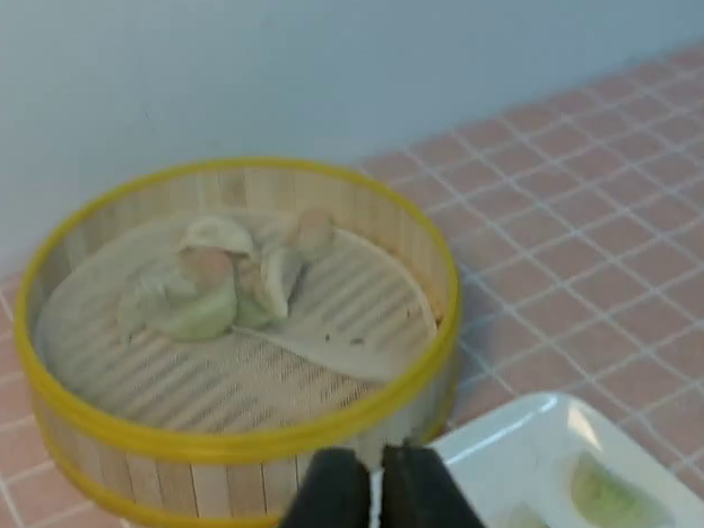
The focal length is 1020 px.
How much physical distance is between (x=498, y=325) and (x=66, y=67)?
32.4 centimetres

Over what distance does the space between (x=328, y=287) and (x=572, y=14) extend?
1.217ft

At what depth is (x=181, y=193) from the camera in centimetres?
68.7

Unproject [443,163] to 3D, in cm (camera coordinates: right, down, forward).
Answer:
(7.4, -8.1, 82.1)

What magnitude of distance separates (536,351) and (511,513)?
0.14 metres

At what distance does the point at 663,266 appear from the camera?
0.72 m

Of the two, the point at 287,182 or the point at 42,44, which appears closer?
the point at 42,44

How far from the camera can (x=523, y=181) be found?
80.2 centimetres

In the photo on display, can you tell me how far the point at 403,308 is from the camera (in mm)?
640

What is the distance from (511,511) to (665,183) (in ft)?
1.16

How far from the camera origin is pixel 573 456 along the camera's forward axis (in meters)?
0.57

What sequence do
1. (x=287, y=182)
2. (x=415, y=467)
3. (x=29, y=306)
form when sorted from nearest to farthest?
(x=415, y=467), (x=29, y=306), (x=287, y=182)

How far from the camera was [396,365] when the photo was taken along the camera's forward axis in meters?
0.60

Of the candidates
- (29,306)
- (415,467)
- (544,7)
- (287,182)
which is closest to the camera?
(415,467)

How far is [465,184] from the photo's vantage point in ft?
2.62

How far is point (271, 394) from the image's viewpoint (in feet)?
1.93

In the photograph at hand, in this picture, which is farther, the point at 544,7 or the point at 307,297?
the point at 544,7

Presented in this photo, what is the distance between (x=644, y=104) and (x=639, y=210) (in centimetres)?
16.1

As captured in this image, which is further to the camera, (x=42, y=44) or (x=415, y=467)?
(x=42, y=44)

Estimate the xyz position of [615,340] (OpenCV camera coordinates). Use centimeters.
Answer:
(17.1, 5.0, 66.2)

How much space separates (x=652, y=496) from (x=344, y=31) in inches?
15.48

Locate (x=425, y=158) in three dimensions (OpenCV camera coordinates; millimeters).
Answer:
(60, -85, 826)

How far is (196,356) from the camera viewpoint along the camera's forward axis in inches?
24.01
